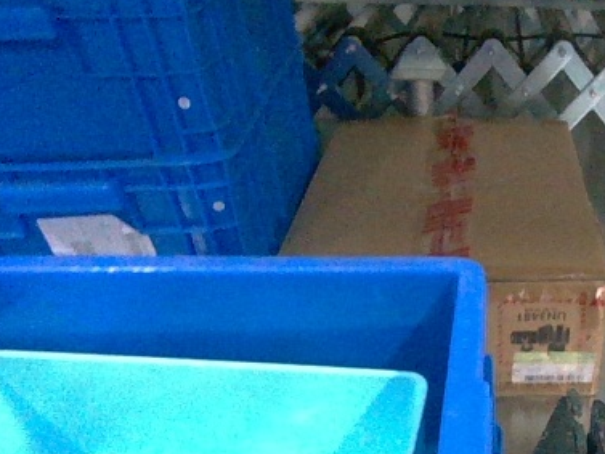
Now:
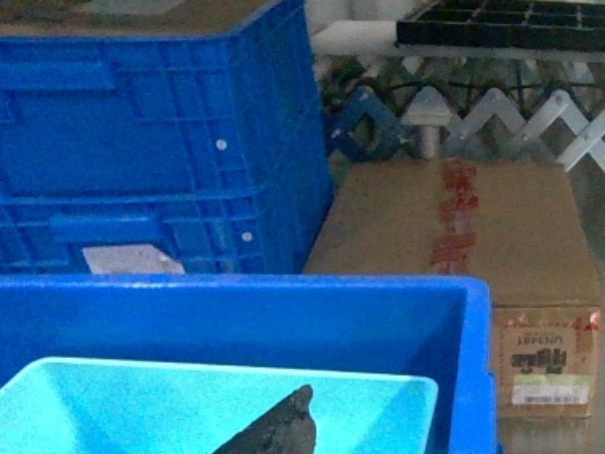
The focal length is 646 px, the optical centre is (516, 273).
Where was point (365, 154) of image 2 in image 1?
[354, 112]
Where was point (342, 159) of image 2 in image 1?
[330, 117]
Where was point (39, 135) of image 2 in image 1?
out of view
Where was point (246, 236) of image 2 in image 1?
[217, 206]
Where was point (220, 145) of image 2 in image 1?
[183, 103]
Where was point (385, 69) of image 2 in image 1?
[375, 18]
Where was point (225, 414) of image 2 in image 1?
[191, 411]
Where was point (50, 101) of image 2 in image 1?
out of view
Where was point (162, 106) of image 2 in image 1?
[115, 60]
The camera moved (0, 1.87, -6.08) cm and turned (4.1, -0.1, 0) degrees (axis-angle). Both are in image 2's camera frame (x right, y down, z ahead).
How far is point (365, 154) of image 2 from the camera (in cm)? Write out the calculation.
In image 1: (354, 112)
Lens distortion: small
Without the rotation = (354, 112) rotated by (-4.1, 0.1, 0) degrees = (358, 160)
Disparity in x = 358 - 365 = -7 px, too small to triangulate
Depth by eye ≈ 114.9 cm
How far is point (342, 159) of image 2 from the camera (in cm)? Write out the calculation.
In image 1: (330, 117)
Lens distortion: small
Without the rotation = (330, 117) rotated by (-4.1, 0.1, 0) degrees = (334, 165)
Disparity in x = 334 - 342 = -8 px, too small to triangulate
Depth by eye ≈ 115.4 cm
